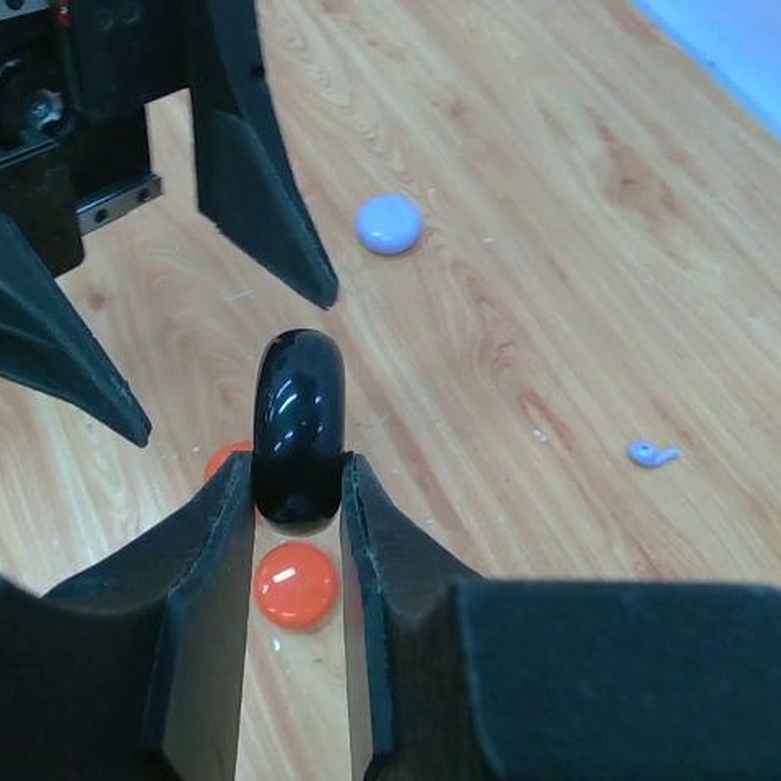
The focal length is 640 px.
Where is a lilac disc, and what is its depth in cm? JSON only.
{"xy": [388, 220], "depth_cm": 48.3}
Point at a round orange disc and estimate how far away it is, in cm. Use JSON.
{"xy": [296, 578], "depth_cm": 36.5}
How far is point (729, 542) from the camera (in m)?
0.40
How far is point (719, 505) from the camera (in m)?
0.41
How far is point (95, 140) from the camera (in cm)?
22.1
